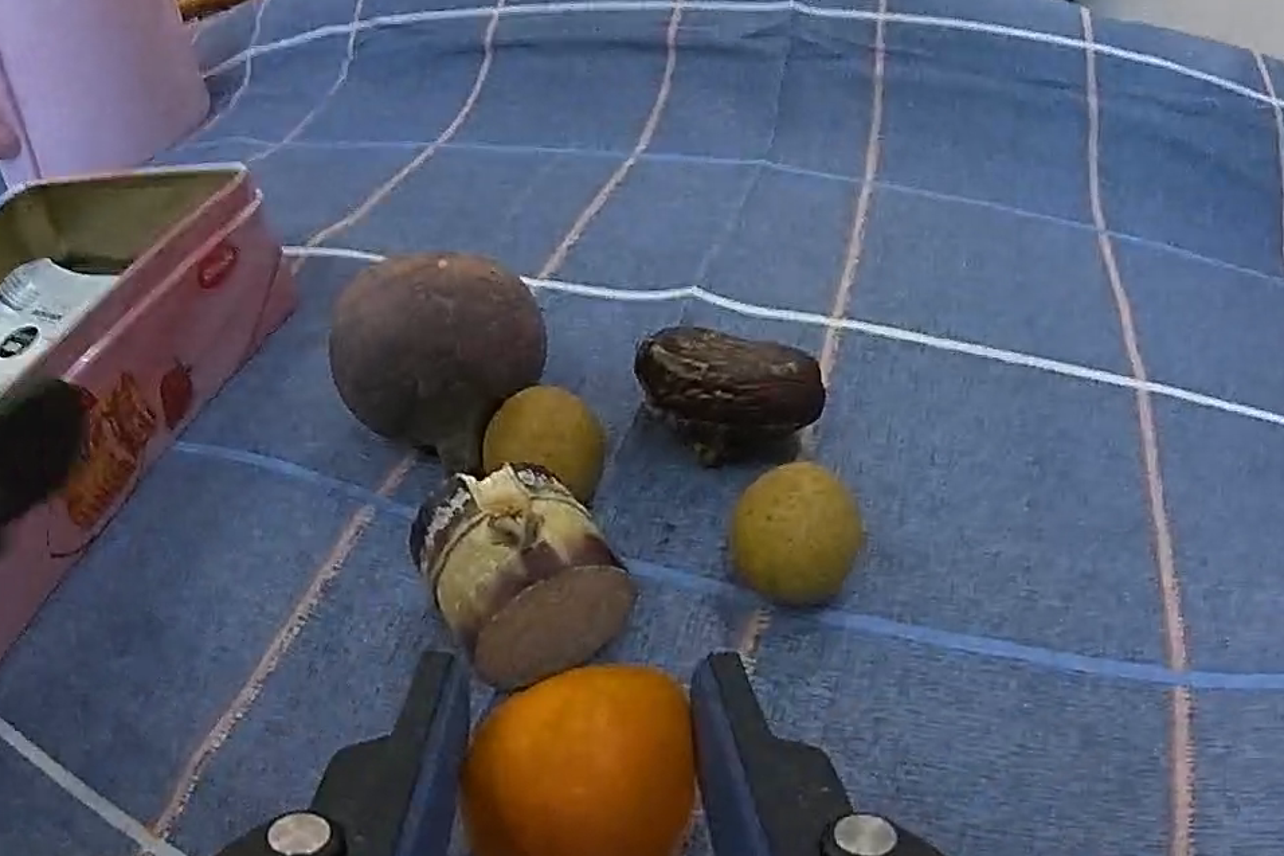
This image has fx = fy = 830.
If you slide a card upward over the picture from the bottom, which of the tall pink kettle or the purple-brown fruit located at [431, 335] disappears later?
the tall pink kettle
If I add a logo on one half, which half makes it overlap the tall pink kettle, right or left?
left
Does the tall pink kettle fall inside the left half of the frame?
yes
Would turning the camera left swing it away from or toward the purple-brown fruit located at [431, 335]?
toward
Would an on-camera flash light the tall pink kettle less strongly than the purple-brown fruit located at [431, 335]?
yes
